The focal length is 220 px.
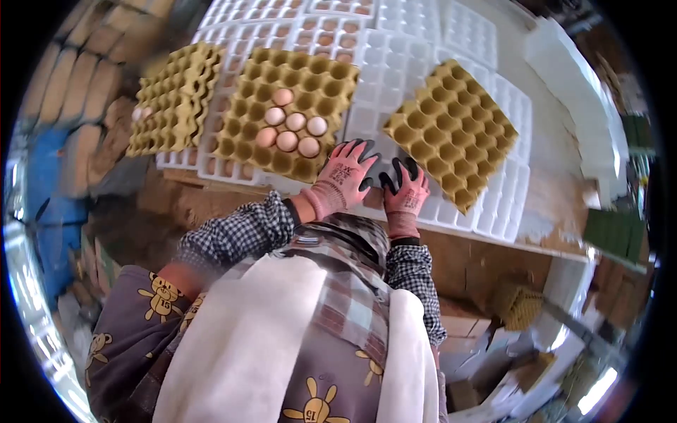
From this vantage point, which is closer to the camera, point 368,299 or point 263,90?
point 368,299

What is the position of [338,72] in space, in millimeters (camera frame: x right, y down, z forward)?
(11, -313, 412)

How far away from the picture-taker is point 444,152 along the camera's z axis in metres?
0.42

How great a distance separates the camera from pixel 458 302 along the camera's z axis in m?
1.25

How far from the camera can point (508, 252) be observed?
1.20 m

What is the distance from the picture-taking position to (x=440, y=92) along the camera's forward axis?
397mm

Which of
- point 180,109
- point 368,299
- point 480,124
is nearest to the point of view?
point 368,299

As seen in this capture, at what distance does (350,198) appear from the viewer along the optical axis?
1.228 feet

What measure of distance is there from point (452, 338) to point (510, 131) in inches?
48.30

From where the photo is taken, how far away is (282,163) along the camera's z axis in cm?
45.6

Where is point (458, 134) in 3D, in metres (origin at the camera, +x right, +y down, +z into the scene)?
(0.284, -0.177, 0.414)

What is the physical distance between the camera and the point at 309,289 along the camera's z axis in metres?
0.18

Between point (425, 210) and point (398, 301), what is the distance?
0.30m

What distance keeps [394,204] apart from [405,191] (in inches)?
1.34

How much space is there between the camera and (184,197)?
1.23 meters

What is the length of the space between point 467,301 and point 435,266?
38.6 centimetres

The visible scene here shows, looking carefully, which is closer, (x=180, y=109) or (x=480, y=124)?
(x=180, y=109)

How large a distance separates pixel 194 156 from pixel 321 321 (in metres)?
0.54

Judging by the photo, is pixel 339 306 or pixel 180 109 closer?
pixel 339 306

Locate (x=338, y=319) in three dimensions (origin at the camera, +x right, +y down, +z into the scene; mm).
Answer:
(4, 101, 184)

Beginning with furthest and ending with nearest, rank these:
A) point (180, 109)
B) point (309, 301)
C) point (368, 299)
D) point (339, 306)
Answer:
point (180, 109)
point (368, 299)
point (339, 306)
point (309, 301)

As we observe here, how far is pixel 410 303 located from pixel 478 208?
0.38m

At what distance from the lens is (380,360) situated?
0.17m
